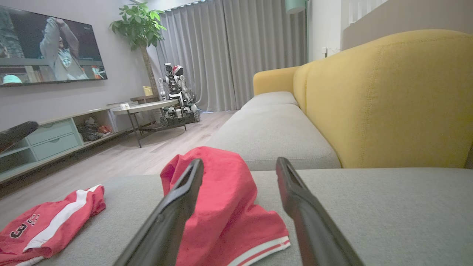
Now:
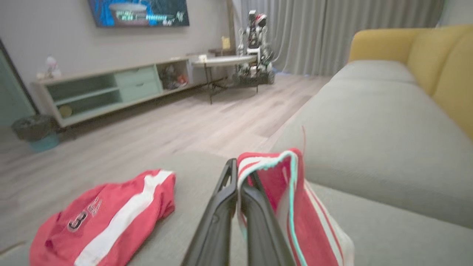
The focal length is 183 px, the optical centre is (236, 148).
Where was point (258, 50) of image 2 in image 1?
[179, 94]
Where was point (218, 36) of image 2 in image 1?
[139, 86]
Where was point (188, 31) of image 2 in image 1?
[106, 84]
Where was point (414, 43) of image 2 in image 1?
[293, 77]
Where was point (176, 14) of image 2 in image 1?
[91, 69]
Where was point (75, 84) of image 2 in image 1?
out of view
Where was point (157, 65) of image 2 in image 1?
[74, 118]
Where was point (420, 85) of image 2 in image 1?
[300, 104]
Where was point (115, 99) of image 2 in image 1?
[25, 160]
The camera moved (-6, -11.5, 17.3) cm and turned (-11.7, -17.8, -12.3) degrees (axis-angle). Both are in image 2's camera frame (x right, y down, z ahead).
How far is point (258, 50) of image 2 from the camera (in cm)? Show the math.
In image 1: (179, 94)
Lens distortion: small
Corrected for the turn = (179, 94) rotated by (11.7, 17.8, 12.3) degrees = (252, 48)
Parallax in x = 252 - 258 = -6 px, too small to triangulate
Estimated depth ≈ 258.1 cm
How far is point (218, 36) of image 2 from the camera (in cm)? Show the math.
In image 1: (139, 86)
Lens distortion: small
Corrected for the turn = (139, 86) rotated by (11.7, 17.8, 12.3) degrees = (216, 35)
Parallax in x = 216 - 218 = -2 px, too small to triangulate
Estimated depth ≈ 311.4 cm
